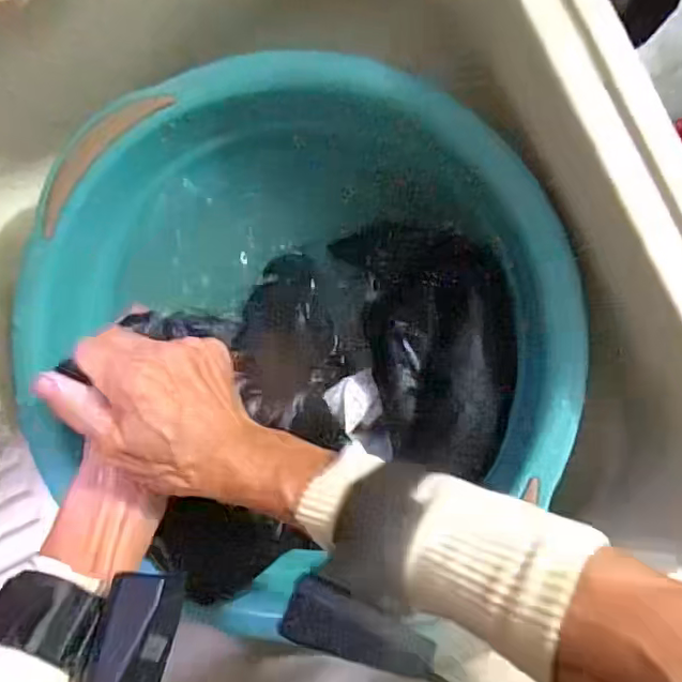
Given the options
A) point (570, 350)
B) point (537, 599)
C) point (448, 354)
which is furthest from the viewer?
point (448, 354)

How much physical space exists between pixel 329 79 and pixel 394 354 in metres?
0.20

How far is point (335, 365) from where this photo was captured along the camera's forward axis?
0.47 m

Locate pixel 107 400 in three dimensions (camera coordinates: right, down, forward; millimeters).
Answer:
(-115, 31, 291)

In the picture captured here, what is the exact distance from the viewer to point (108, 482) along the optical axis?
32.1 centimetres

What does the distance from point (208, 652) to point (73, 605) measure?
225mm

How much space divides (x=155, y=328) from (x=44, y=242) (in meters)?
0.15

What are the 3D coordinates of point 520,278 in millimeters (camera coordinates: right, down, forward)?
(118, -38, 402)

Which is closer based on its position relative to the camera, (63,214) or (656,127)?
(656,127)

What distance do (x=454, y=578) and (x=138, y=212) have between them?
0.35 m

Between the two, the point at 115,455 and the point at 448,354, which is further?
the point at 448,354

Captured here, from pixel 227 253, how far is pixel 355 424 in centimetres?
17.1

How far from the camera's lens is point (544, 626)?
0.723 ft

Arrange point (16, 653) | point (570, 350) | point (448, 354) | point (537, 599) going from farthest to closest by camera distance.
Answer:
1. point (448, 354)
2. point (570, 350)
3. point (16, 653)
4. point (537, 599)

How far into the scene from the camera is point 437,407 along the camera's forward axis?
426 millimetres

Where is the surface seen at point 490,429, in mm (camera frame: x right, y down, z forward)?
(101, 62, 407)

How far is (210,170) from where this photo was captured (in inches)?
18.39

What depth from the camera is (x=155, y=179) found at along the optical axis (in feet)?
1.50

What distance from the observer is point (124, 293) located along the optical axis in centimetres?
46.8

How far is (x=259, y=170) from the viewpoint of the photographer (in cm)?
46.7

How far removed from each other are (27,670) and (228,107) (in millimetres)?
373

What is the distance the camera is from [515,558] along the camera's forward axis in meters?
0.23

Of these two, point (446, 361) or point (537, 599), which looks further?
point (446, 361)
